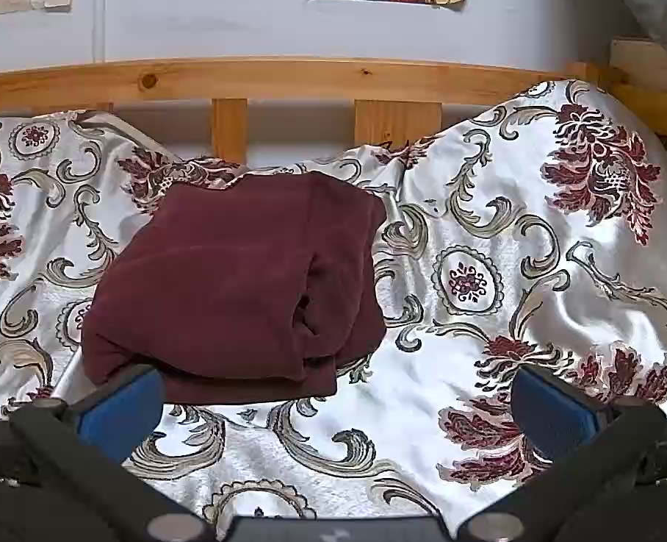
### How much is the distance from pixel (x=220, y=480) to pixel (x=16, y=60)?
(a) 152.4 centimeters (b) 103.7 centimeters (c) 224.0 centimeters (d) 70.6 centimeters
d

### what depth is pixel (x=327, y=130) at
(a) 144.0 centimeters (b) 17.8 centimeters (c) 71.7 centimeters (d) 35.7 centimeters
c

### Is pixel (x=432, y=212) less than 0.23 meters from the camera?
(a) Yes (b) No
b

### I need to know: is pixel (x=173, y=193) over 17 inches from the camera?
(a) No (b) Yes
b

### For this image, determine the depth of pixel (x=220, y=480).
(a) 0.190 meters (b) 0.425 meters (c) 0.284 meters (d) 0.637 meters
c

